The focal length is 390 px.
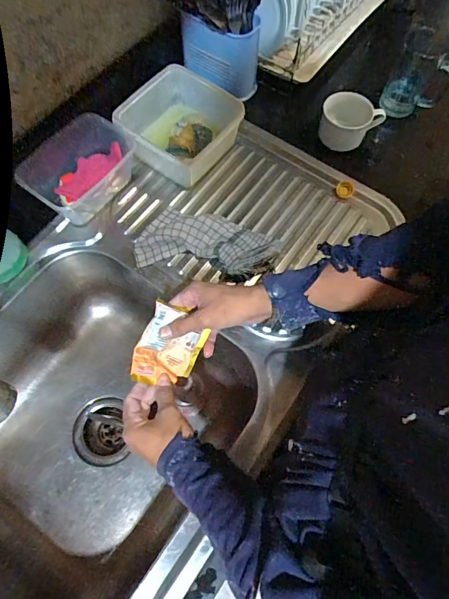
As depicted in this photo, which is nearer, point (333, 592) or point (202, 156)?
point (333, 592)

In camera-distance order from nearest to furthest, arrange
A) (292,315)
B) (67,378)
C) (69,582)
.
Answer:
(292,315), (69,582), (67,378)

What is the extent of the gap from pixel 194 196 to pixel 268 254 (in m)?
0.189

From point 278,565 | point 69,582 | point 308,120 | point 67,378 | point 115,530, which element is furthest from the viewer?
point 308,120

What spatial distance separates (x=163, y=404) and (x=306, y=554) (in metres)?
0.229

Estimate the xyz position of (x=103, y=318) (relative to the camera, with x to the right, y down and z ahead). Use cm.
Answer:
(-23.9, 3.7, 78.2)

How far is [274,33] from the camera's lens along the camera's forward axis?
76.4 centimetres

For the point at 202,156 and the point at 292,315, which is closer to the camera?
the point at 292,315

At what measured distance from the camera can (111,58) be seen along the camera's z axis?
26.66 inches

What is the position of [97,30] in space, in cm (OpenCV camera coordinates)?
(-20.3, -43.0, 63.0)

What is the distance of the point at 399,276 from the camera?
1.289 feet

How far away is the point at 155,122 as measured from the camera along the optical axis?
28.28 inches

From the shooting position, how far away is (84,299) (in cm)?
76.6

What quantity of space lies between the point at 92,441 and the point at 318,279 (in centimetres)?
54.7

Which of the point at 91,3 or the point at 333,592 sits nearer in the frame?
the point at 333,592

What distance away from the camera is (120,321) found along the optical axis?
78.5 centimetres

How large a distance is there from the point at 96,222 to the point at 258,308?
13.70 inches

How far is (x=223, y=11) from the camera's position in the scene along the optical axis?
0.625 meters

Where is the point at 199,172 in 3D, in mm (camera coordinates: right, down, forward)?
(-42, -211, 657)

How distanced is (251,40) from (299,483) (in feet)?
2.251

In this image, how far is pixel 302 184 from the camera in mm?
701

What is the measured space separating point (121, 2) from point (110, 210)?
1.087 feet

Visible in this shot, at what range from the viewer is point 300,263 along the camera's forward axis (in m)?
0.636
